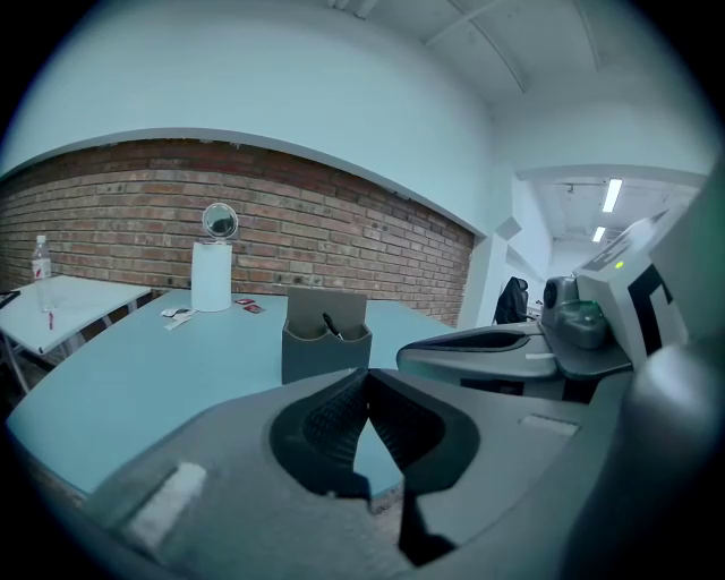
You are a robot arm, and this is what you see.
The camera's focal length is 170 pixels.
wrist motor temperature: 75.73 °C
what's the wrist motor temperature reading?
75.73 °c
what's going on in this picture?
a robot gripper is open over a light blue table with a dark box holding a pen, a white roll and a round mirror, in front of a brick wall.
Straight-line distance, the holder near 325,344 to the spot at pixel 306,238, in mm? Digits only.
614
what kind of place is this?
it's an indoor room with white upper walls and a stretch of exposed brick.
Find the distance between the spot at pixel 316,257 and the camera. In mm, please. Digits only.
795
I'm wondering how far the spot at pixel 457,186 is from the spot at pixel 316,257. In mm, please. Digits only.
1049
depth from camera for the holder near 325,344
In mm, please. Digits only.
273
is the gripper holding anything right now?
no, there's nothing between its jaws.
